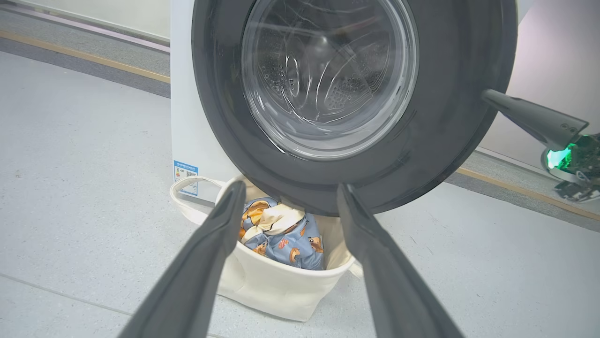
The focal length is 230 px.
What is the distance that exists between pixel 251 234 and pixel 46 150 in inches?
31.51

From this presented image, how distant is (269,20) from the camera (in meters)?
0.43

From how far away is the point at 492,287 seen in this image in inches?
29.59

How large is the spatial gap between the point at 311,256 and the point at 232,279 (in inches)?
6.56

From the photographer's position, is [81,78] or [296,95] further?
[81,78]

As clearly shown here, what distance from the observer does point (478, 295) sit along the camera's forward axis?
2.327ft

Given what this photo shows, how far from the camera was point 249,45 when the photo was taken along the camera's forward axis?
0.45 meters

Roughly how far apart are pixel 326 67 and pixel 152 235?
1.959 feet

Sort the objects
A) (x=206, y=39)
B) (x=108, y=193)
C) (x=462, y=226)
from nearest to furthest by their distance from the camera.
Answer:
(x=206, y=39)
(x=108, y=193)
(x=462, y=226)

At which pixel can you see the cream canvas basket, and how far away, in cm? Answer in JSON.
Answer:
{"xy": [272, 286], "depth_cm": 43.5}

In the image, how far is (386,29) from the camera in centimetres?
41.0

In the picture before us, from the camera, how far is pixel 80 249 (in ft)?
1.67

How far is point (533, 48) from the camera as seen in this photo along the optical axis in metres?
1.18

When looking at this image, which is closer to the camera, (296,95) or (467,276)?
(296,95)

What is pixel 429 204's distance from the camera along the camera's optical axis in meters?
1.05

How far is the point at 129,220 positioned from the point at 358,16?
0.73 metres

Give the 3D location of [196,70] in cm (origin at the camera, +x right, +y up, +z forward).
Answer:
(-20.2, 18.1, 44.3)

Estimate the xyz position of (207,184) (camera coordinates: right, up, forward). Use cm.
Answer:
(-26.0, -6.0, 64.5)
